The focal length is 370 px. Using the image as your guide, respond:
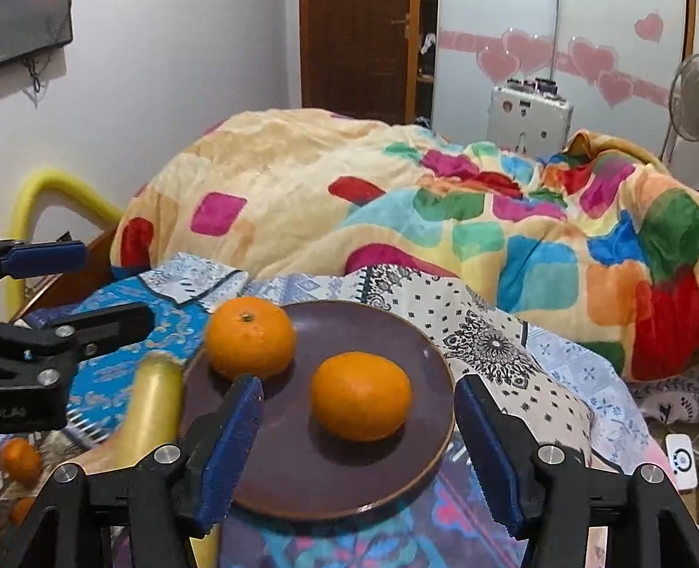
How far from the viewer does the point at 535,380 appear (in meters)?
0.272

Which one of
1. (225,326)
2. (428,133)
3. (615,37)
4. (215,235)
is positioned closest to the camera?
(225,326)

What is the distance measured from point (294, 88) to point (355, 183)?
2344mm

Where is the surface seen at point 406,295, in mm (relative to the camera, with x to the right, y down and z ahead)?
(62, 13, 399)

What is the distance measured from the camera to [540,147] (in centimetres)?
136.6

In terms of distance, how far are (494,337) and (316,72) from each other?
2668 mm

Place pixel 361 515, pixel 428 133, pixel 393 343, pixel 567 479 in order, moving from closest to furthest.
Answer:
pixel 567 479, pixel 361 515, pixel 393 343, pixel 428 133

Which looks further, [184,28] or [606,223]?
[184,28]

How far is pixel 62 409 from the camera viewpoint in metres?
0.086

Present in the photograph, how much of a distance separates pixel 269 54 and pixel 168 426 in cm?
258.3

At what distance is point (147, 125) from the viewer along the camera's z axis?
1.354 meters

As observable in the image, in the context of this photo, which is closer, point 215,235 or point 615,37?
point 215,235

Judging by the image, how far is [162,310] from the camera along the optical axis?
0.343m

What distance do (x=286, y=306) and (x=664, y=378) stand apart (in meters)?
0.504

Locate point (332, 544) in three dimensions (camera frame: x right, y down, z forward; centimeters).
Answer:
(-1.0, 14.9, 17.4)

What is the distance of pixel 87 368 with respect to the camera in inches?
10.99

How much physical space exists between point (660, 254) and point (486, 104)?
1534 mm

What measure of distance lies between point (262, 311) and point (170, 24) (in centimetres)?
176.4

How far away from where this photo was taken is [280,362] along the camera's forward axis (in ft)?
0.834

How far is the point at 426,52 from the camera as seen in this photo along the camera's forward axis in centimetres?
165.7

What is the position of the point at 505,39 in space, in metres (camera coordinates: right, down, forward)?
(0.776, -1.241, 1.445)

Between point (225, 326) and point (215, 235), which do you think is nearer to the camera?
point (225, 326)

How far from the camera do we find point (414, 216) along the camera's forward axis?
0.538 m
